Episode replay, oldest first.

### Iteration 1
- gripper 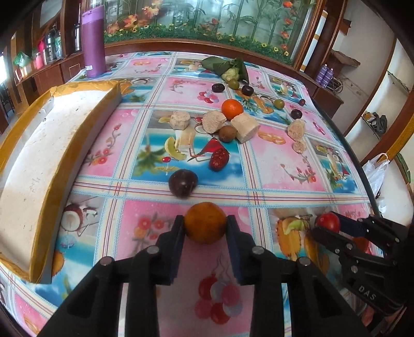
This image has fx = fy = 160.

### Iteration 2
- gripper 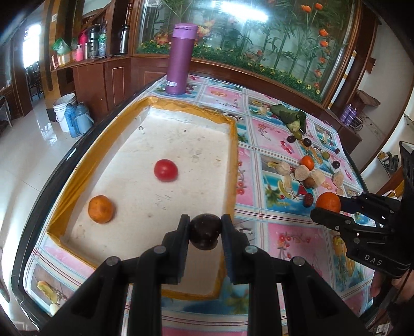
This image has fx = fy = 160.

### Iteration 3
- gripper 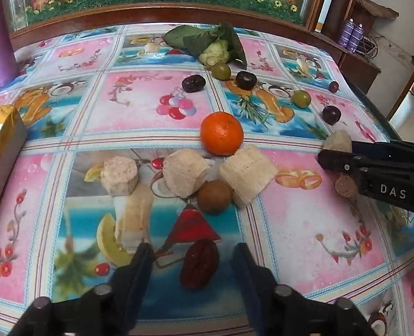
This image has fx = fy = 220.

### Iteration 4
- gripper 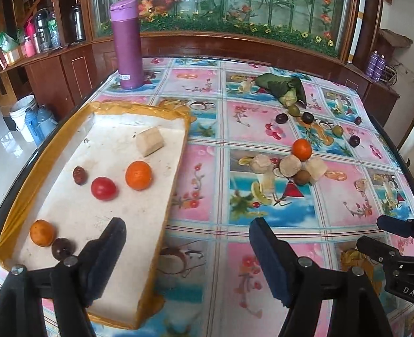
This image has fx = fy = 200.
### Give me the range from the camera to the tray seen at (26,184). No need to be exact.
~18cm

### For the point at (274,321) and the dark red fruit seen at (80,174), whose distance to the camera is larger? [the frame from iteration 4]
the dark red fruit seen at (80,174)

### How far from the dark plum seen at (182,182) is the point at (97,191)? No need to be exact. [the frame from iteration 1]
~9cm

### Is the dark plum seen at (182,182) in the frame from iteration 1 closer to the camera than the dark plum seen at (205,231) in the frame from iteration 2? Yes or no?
no

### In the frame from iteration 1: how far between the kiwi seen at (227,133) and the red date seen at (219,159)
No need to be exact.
~4cm

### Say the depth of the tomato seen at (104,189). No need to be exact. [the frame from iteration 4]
~22cm

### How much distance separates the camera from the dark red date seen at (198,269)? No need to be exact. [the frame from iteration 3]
~11cm

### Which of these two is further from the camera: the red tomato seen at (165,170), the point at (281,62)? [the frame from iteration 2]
the point at (281,62)

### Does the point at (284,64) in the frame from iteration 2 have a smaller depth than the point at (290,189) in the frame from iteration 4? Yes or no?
no

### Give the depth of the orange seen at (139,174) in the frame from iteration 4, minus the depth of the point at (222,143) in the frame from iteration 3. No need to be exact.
7cm

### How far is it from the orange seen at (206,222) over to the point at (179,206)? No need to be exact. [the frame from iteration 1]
~5cm

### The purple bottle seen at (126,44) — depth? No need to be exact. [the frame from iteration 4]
~35cm

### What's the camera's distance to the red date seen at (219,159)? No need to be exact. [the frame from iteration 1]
~17cm

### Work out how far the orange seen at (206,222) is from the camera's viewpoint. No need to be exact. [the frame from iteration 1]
~10cm

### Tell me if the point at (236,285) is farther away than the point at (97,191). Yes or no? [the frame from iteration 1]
no

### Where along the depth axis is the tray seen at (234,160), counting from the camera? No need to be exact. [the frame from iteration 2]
~22cm

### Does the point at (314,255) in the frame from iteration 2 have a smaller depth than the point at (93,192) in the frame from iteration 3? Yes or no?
no

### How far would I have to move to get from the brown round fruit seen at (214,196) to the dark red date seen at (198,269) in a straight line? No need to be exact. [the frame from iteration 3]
~4cm

